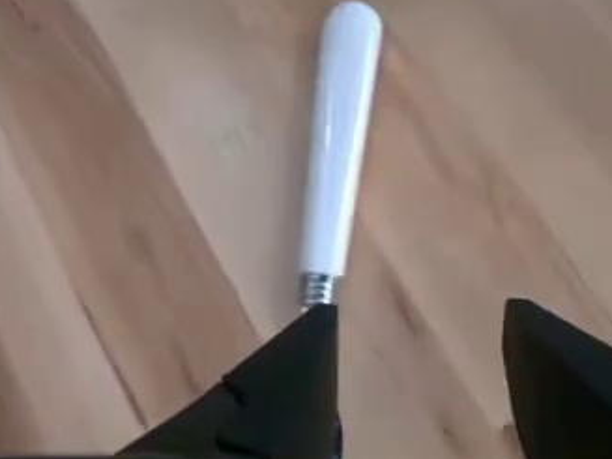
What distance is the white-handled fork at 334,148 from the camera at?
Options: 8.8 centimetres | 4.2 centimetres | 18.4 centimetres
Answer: 18.4 centimetres
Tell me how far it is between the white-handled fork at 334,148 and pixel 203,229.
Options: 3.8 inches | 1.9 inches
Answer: 1.9 inches
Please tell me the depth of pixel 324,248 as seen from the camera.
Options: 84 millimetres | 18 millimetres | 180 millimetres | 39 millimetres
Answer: 180 millimetres
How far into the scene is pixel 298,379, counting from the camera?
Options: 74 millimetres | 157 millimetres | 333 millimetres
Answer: 74 millimetres
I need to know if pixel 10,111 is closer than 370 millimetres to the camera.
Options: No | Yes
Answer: Yes
